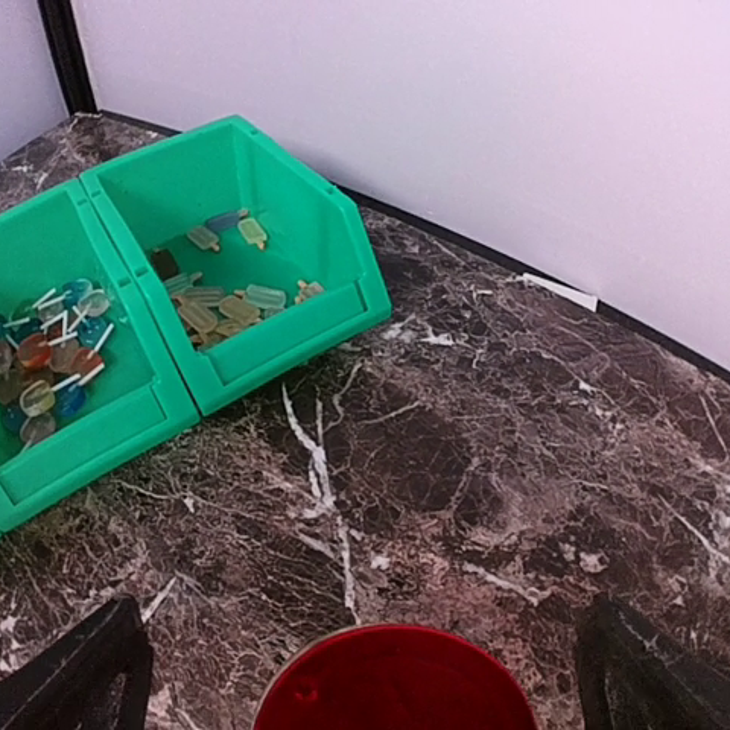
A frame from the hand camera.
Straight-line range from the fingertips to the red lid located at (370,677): 1.7 cm.
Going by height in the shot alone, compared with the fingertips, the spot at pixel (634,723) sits lower.
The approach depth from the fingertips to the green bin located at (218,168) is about 31.2 cm.
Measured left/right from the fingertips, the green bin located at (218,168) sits 10.4 cm left.
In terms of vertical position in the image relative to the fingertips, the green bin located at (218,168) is further up.
